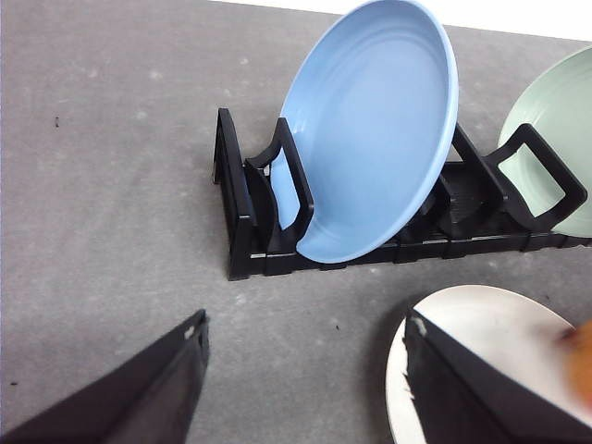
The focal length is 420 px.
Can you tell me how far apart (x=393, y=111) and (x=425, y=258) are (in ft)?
0.494

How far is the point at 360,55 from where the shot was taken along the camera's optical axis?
353 mm

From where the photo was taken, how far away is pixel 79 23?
1.702 ft

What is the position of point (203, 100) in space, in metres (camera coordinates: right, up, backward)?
(-0.119, 0.138, -0.479)

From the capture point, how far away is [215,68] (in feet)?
1.713

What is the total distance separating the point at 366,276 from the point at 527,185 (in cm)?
22.2

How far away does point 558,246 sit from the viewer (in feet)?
1.465

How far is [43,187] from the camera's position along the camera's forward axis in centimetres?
35.6

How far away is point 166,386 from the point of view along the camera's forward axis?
9.0 cm

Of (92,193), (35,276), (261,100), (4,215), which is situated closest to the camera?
(35,276)

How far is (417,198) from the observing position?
10.16 inches

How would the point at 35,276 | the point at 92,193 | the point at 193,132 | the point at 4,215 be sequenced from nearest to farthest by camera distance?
the point at 35,276 → the point at 4,215 → the point at 92,193 → the point at 193,132

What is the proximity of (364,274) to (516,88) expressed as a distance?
474mm

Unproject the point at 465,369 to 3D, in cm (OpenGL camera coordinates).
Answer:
(3.4, -3.2, -9.1)

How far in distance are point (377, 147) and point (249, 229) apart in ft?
0.386

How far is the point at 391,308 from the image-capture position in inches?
14.12

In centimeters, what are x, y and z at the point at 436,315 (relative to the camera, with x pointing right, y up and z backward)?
(10.3, -7.6, -34.0)

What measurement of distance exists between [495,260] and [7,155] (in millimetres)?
463

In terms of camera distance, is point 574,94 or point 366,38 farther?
point 574,94

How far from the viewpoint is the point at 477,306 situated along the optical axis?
35.4 cm

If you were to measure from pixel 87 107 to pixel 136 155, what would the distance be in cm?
8.5

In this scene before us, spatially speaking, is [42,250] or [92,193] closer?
[42,250]
